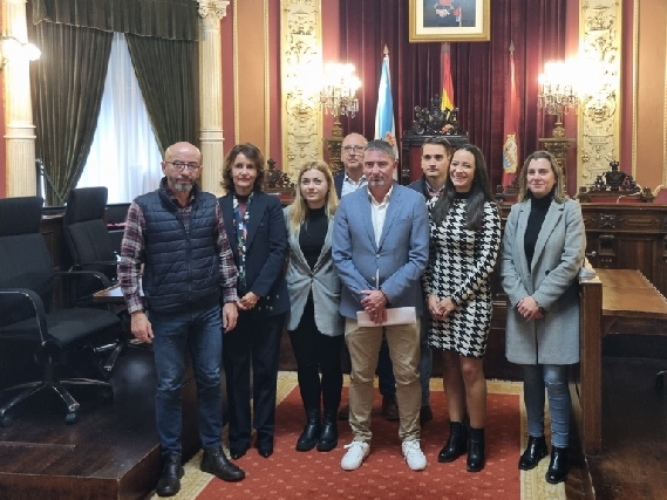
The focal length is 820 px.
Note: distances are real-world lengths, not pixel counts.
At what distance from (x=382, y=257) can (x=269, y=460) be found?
104 centimetres

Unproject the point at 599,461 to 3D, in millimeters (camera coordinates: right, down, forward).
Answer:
(1062, 847, 3268)

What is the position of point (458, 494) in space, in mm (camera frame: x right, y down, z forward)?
(490, 957, 3196)

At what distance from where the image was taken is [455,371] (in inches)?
139

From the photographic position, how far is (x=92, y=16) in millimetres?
7050

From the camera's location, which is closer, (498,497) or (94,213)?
(498,497)

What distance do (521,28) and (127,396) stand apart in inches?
233

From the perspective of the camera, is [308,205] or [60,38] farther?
[60,38]

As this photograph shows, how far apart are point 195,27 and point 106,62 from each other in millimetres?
1191

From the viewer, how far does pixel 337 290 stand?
357cm

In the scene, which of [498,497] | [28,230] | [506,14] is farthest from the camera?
[506,14]

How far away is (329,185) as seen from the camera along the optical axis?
3.60 metres

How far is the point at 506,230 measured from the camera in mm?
3435

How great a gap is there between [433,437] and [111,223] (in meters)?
3.66

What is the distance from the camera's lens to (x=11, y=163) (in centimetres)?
628

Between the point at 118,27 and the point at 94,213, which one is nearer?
the point at 94,213

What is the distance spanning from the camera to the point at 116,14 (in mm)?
7312

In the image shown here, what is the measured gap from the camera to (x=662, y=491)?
298cm

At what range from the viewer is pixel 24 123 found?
6.30 m

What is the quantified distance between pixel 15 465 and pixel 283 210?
1512 mm

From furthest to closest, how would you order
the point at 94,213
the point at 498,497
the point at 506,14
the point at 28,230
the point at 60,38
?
the point at 506,14 → the point at 60,38 → the point at 94,213 → the point at 28,230 → the point at 498,497

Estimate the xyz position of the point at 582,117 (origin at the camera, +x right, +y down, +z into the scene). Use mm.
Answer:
(2522, -1344, 8310)

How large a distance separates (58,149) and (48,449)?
4.02 meters
